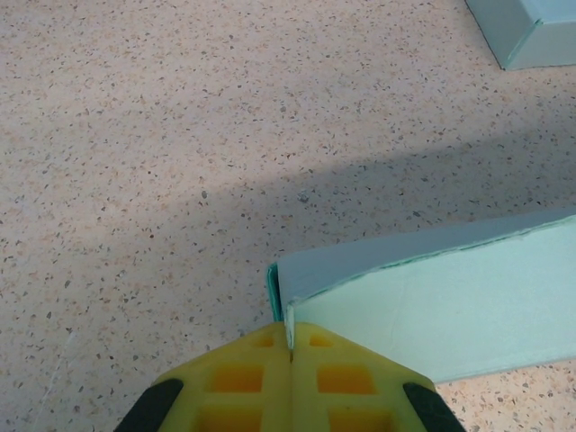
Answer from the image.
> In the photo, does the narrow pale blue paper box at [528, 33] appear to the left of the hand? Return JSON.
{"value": false}
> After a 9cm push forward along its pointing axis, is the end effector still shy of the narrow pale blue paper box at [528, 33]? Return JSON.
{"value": true}
